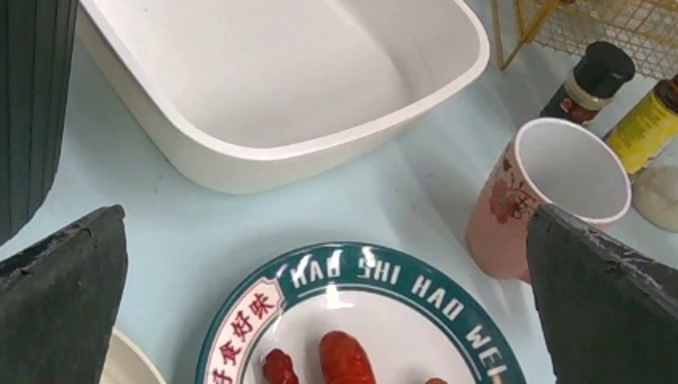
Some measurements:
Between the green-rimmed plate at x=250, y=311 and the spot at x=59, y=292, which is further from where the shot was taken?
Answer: the green-rimmed plate at x=250, y=311
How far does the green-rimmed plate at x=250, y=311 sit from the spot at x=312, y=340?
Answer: ~4.3cm
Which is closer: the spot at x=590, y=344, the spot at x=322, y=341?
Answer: the spot at x=590, y=344
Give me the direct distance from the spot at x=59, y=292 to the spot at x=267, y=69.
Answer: ~44.8cm
